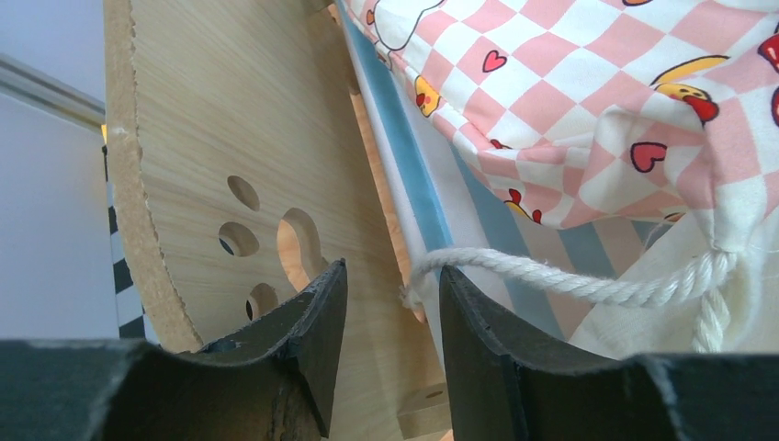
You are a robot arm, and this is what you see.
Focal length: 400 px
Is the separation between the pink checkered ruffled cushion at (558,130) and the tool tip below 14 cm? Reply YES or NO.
YES

